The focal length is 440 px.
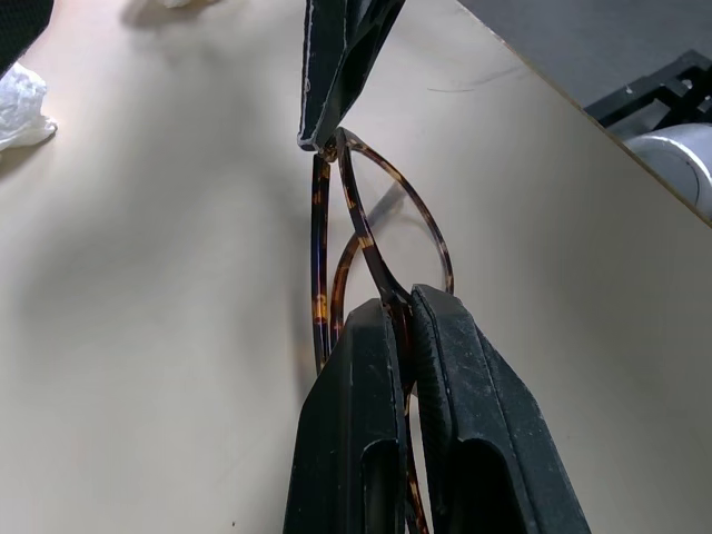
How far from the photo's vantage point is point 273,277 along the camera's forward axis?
5.64 inches

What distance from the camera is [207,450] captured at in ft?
0.397

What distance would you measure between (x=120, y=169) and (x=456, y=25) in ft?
0.511

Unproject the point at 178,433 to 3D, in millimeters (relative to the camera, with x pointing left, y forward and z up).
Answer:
(52, 124, -47)

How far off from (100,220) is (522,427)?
16.5 centimetres

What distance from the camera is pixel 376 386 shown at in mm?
67

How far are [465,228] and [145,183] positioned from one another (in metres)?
0.124

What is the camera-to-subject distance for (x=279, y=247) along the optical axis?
5.83 inches

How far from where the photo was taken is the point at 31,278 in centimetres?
15.7

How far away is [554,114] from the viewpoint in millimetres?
162

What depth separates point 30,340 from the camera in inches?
5.73

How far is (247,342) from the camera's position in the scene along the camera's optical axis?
134 millimetres

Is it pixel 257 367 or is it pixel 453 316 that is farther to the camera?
pixel 257 367

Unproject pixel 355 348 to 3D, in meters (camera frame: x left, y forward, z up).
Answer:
(0.001, 0.074, -0.013)

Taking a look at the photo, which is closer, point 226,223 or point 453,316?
point 453,316

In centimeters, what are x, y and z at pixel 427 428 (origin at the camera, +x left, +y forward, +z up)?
(-1.1, 7.0, -2.5)

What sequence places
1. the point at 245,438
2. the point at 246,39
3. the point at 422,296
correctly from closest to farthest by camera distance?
the point at 422,296
the point at 245,438
the point at 246,39

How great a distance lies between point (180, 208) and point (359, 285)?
7.6cm

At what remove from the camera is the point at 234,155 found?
17.1cm

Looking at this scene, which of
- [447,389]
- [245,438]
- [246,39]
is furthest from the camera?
[246,39]

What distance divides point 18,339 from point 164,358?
0.184 feet

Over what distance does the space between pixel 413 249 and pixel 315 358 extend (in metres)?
0.046

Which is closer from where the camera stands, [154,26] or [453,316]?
[453,316]
